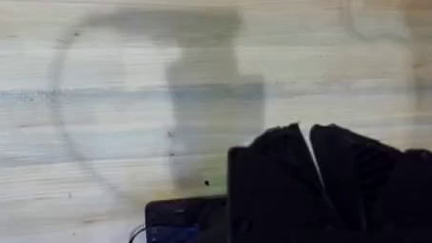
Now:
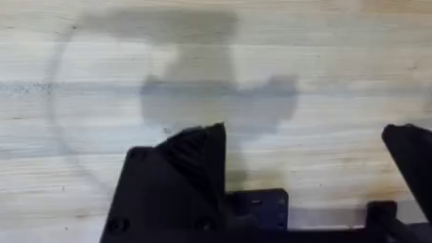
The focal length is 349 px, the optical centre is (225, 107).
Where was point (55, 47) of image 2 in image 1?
[57, 55]
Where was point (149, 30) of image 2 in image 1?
[151, 34]
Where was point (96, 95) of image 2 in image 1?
[100, 101]
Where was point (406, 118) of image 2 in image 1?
[410, 115]
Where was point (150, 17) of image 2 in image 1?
[151, 22]
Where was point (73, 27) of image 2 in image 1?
[75, 34]
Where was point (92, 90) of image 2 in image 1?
[96, 96]
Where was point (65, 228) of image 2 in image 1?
[73, 233]
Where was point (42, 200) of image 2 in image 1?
[50, 206]
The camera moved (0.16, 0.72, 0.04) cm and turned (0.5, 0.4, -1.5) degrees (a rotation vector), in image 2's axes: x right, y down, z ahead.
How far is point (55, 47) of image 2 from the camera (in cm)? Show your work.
In image 1: (57, 55)
Lens distortion: small
Corrected for the turn = (57, 55) rotated by (-0.5, -0.4, 1.5) degrees = (56, 54)
Parallax in y = 54 - 47 = 7 px, too small to triangulate
Estimated depth: about 40.3 cm
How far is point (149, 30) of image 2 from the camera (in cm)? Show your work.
In image 1: (151, 34)
Lens distortion: small
Corrected for the turn = (151, 34) rotated by (-0.5, -0.4, 1.5) degrees = (150, 35)
Parallax in y = 35 - 30 = 5 px, too small to triangulate
Estimated depth: about 41.8 cm
